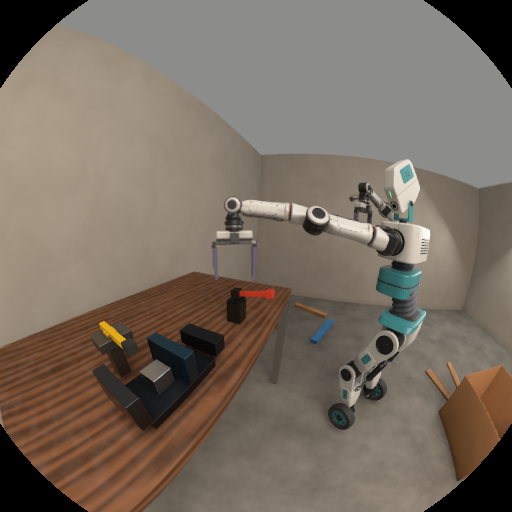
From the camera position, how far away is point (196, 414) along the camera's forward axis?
0.929ft

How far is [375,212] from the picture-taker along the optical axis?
240.5 centimetres

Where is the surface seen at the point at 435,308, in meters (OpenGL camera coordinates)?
(3.315, -0.970, -2.149)

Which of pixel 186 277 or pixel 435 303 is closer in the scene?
pixel 186 277

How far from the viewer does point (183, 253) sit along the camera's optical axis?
1.477 m

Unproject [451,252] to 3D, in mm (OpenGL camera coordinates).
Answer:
(3433, 61, -1922)

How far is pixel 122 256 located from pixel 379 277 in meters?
1.414

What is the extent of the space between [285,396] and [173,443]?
1180 mm

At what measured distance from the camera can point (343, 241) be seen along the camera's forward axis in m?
2.670

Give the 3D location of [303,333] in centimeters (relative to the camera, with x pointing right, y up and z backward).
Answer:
(54.7, -89.2, -194.7)

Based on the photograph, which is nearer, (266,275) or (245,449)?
(245,449)

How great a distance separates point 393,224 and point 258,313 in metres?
0.713

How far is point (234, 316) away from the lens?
0.691 m

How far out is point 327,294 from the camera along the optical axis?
2890 millimetres

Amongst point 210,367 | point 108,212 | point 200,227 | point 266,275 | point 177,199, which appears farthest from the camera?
point 266,275

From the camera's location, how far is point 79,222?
622mm

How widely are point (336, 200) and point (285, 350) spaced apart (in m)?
2.255

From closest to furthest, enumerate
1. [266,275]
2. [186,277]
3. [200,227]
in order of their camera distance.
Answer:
1. [186,277]
2. [200,227]
3. [266,275]

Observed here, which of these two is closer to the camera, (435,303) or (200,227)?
(200,227)

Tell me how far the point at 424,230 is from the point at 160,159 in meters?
1.615

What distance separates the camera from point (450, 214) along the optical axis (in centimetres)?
183.8

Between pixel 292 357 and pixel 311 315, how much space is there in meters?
0.940

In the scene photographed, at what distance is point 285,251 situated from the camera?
303.1 centimetres
